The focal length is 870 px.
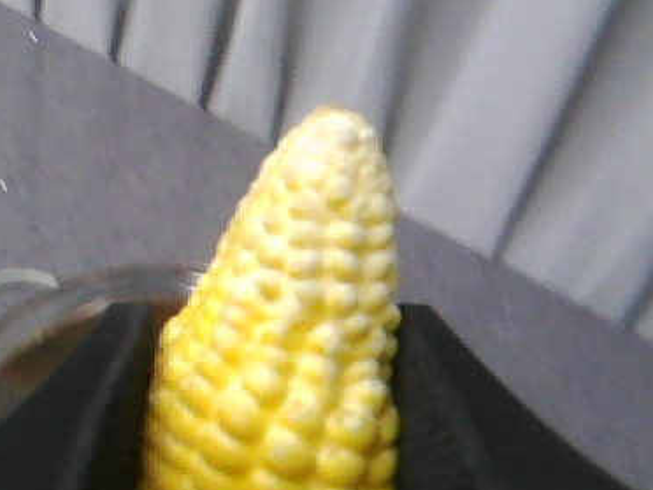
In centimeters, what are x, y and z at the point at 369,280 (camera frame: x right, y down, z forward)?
(0.5, 0.4, 10.6)

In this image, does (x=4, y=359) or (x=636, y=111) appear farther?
(x=636, y=111)

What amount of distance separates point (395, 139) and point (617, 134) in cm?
19.8

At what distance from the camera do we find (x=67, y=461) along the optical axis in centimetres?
7.9

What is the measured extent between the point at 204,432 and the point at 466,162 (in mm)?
693

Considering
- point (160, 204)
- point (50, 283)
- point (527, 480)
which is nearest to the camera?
point (527, 480)

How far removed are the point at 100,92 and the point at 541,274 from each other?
467 millimetres

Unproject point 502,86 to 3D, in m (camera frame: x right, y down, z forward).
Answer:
(0.143, -0.128, 0.704)

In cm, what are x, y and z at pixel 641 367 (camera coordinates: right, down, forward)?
(25.3, 9.7, 73.7)

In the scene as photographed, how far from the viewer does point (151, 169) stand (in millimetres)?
800

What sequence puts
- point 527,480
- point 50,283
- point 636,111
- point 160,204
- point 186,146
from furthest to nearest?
1. point 186,146
2. point 160,204
3. point 636,111
4. point 50,283
5. point 527,480

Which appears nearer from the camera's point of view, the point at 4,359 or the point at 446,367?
the point at 446,367

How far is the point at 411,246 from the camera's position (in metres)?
0.79

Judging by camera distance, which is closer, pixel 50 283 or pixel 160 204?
pixel 50 283

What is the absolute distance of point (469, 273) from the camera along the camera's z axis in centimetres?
78.2

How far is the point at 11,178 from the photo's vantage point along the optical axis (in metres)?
0.76

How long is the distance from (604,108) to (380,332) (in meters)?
0.64

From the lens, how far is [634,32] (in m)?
0.65

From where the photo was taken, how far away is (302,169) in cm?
10.5

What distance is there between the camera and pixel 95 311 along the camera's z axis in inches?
21.01

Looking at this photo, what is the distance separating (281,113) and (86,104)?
0.20 metres

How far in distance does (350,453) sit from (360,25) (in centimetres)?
67.1

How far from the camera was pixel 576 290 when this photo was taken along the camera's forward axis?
790 mm
